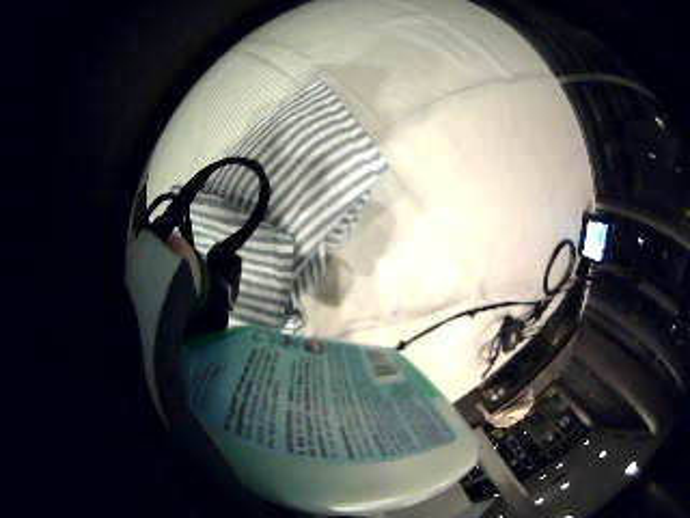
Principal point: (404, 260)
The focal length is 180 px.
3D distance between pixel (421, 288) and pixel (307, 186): 6.9 inches
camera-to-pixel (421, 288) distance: 9.0 inches
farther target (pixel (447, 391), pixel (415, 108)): pixel (447, 391)
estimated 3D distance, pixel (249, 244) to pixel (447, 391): 20.4 inches
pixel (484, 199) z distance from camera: 8.4 inches
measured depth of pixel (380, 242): 7.7 inches
